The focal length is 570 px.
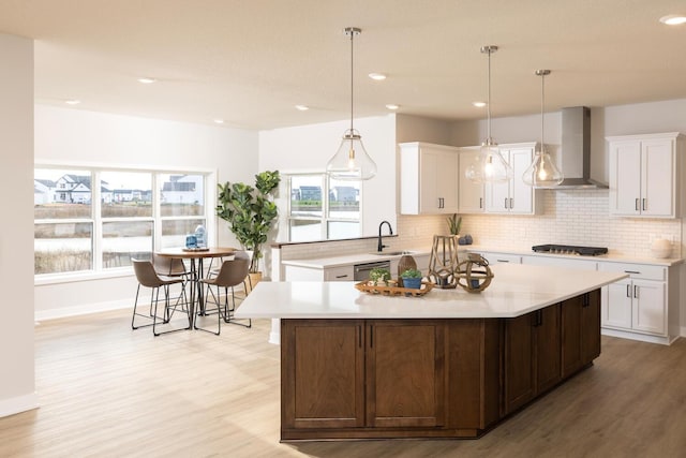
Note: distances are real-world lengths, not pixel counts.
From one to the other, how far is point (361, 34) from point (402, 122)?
12.1ft

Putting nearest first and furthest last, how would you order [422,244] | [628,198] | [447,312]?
[447,312], [628,198], [422,244]

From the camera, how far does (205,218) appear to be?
8922mm

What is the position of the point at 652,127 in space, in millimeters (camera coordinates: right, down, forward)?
(3524, -1160, 6477)

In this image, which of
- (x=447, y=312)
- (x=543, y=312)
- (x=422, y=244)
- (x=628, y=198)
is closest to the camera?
(x=447, y=312)

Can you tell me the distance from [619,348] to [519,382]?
99.3 inches

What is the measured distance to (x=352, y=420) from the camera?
3.54 metres

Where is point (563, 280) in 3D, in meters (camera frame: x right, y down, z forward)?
(1.80, 0.42, 4.65)

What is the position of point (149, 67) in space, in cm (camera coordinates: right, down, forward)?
(-165, -138, 484)

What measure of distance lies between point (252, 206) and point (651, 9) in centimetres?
646

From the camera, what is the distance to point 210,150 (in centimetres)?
876

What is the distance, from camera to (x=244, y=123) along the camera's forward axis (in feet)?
27.9

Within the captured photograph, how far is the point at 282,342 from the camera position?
349cm

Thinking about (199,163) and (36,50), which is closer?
(36,50)

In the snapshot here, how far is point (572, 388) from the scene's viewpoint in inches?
180

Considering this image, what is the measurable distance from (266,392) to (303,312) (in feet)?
4.70

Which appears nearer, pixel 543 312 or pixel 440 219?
pixel 543 312

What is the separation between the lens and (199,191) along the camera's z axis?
350 inches

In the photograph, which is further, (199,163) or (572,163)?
(199,163)

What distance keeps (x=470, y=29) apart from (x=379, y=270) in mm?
1737

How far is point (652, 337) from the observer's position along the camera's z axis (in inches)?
240

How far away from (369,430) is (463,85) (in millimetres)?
3459

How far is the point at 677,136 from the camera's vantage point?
6.02 metres
